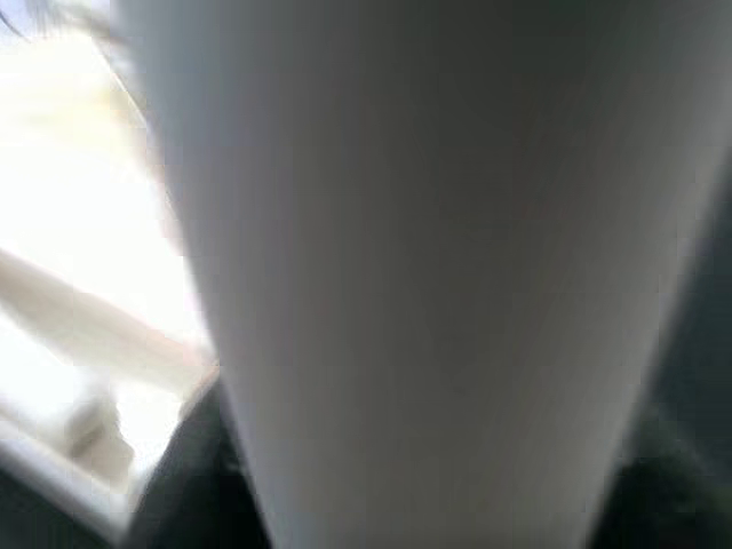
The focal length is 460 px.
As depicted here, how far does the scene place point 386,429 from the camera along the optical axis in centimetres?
5.7

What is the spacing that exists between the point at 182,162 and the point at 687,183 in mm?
54

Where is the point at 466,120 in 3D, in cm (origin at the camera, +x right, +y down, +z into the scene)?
(0.9, -1.4, 4.3)

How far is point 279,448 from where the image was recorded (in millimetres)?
64

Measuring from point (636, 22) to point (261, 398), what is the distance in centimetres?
5.8

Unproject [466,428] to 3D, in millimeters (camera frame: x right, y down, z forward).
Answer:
(12, 19, 56)

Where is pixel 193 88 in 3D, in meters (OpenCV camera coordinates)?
(-0.018, -0.019, 0.047)

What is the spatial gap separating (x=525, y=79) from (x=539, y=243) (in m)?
0.016

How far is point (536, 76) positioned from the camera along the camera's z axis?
43 mm

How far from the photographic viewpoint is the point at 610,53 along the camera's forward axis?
4.2 centimetres

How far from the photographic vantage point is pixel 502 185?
0.146ft

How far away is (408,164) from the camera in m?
0.045

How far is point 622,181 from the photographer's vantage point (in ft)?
0.148

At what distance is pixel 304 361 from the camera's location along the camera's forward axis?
5.5 centimetres

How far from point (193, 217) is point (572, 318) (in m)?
0.044

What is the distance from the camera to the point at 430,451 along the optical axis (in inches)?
2.28
